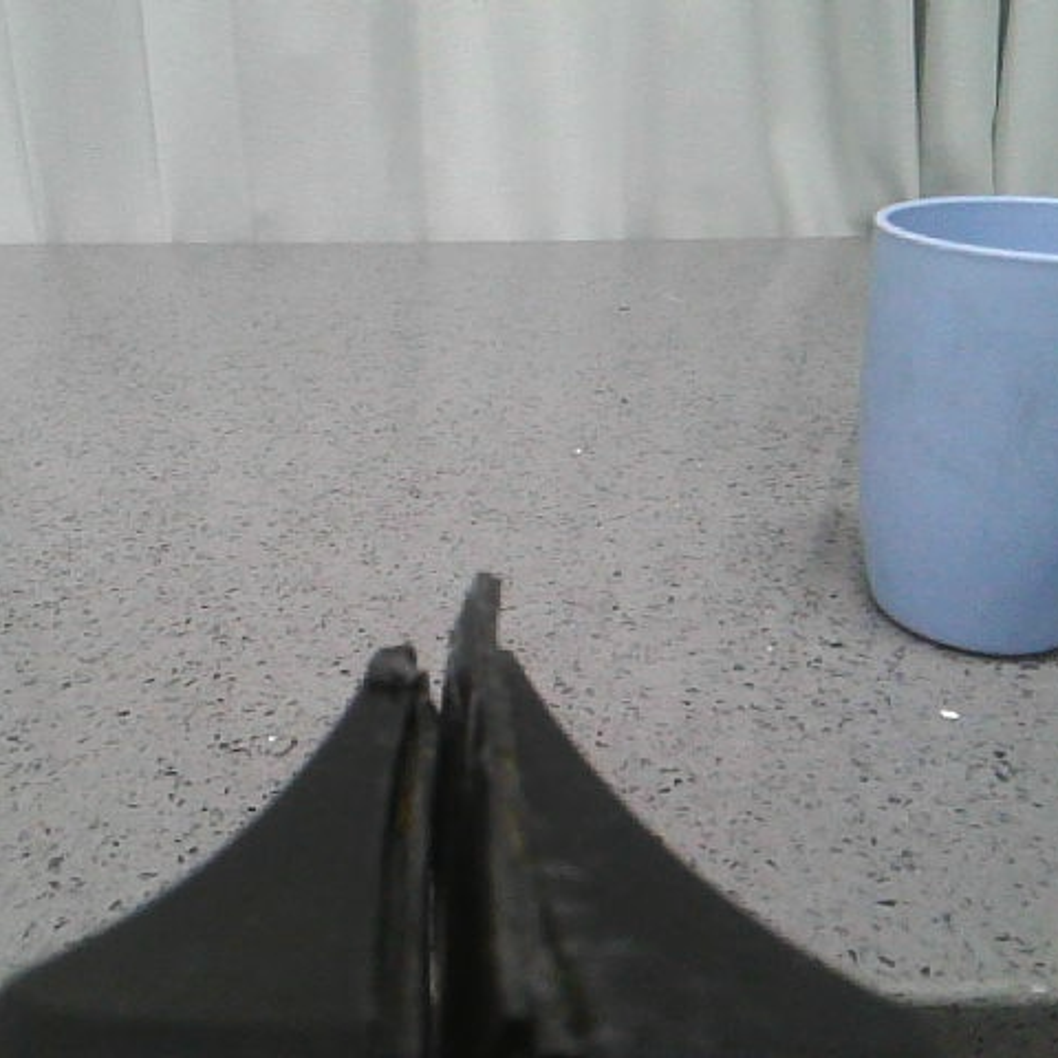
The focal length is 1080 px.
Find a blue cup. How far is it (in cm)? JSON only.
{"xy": [1010, 380], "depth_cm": 24.4}
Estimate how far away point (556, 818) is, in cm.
8.2
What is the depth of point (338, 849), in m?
0.07
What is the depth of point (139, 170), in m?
0.75
